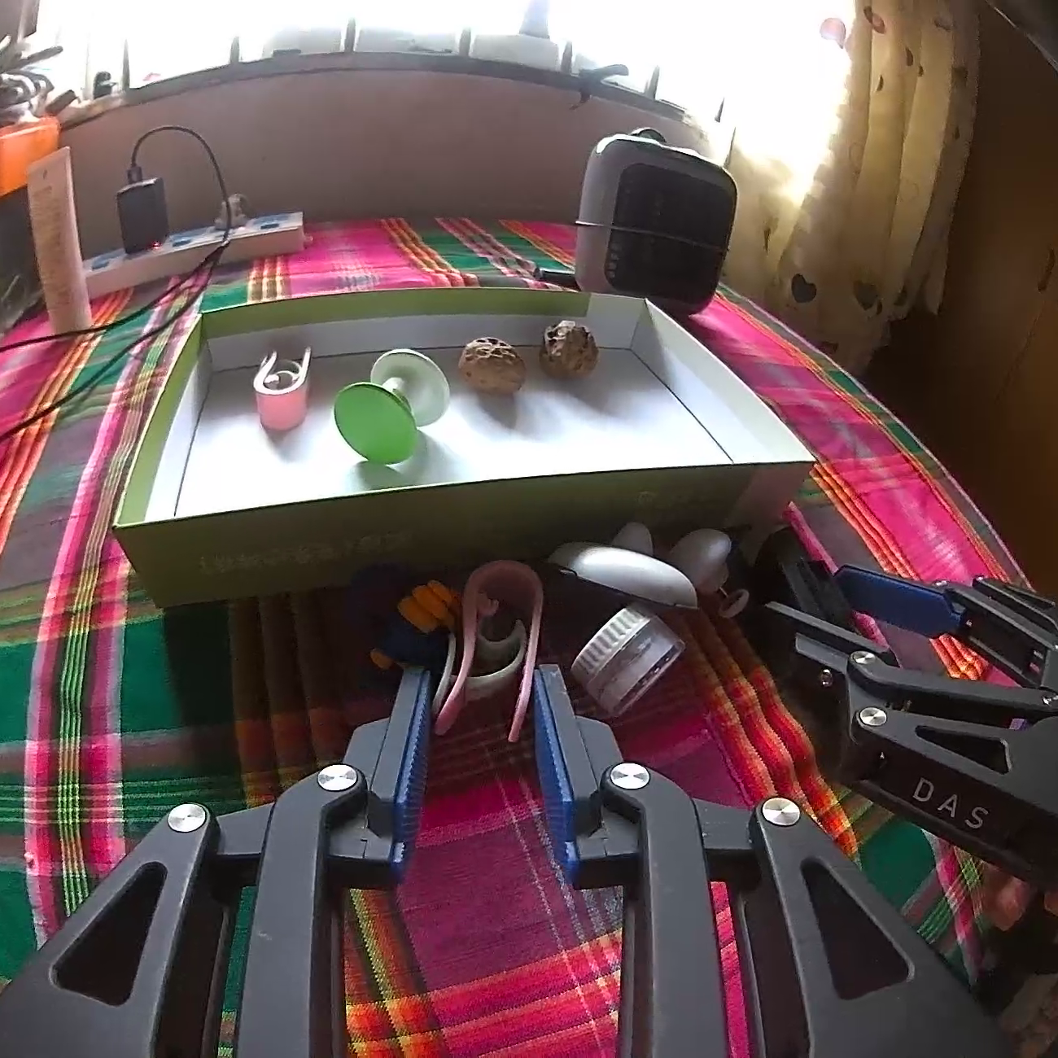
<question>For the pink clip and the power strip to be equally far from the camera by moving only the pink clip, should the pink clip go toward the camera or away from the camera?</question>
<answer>away from the camera</answer>
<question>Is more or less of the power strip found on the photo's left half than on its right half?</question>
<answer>more</answer>
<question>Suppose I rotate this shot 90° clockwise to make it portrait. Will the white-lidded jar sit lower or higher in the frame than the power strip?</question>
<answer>lower</answer>
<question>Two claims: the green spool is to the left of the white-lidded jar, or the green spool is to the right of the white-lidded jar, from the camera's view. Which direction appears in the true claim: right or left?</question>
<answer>left</answer>
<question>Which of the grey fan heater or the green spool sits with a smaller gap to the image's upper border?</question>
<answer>the grey fan heater</answer>
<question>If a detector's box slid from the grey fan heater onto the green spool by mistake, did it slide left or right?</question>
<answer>left</answer>
